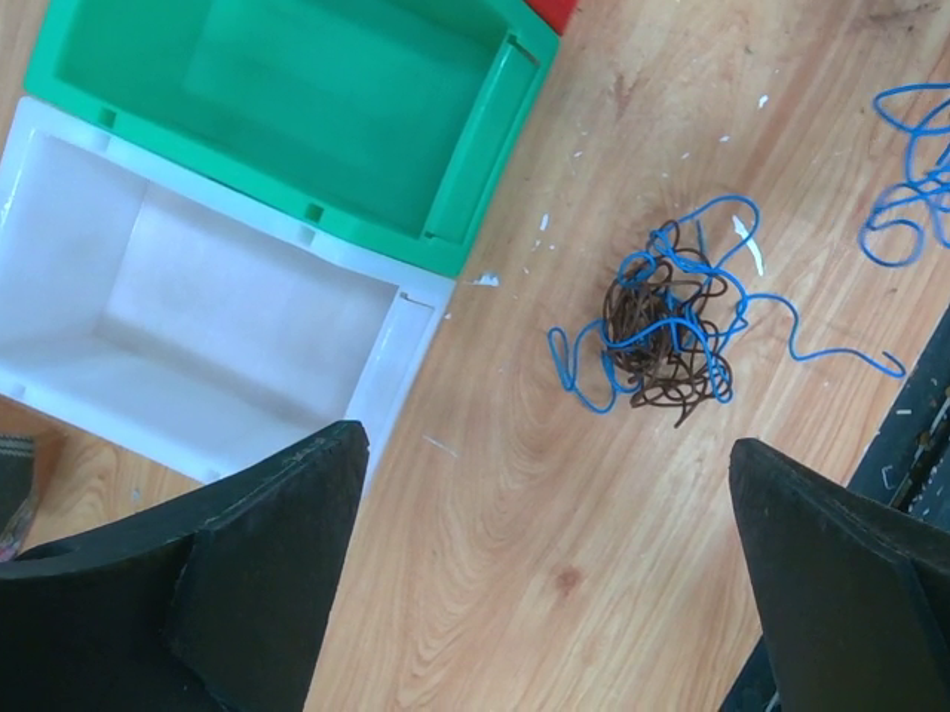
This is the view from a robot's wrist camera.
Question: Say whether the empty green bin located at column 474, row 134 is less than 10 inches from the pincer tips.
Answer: Yes

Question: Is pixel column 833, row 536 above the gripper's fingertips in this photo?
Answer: No

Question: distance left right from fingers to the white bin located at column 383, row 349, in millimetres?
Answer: 78 millimetres to the left

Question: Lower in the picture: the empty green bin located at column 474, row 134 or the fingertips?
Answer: The fingertips

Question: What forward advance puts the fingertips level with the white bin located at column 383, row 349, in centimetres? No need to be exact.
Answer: Around 11 centimetres

